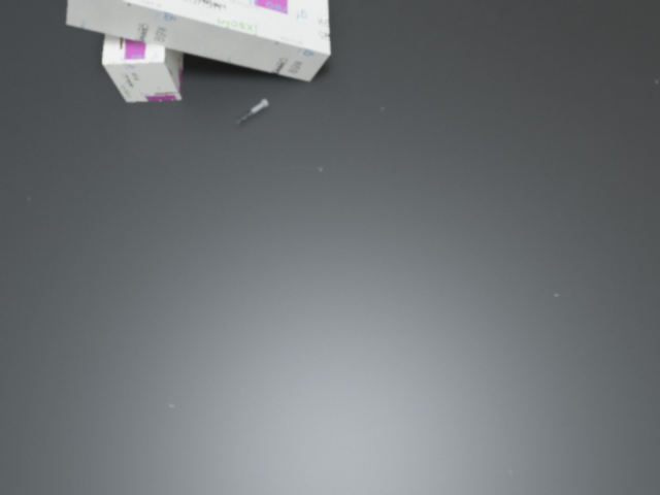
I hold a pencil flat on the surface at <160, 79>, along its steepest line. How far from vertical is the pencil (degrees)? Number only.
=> 0
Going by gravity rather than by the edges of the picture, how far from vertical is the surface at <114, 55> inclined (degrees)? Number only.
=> 90
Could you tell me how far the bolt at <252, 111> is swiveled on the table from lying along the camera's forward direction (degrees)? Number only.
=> 53
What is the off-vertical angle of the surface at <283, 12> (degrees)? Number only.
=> 64
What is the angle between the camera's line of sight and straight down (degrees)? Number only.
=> 17
